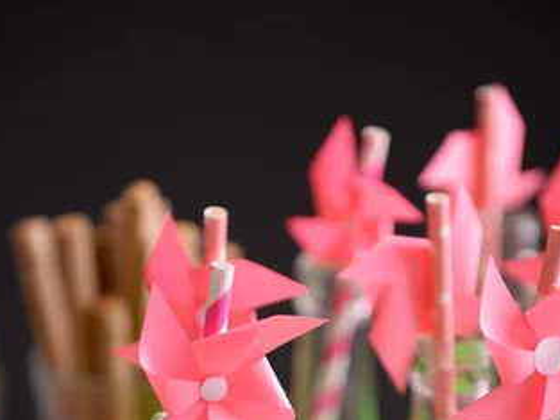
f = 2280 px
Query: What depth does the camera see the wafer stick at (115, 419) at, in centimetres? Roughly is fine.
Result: 101 centimetres
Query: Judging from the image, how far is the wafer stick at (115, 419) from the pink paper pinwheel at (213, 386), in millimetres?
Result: 391 millimetres
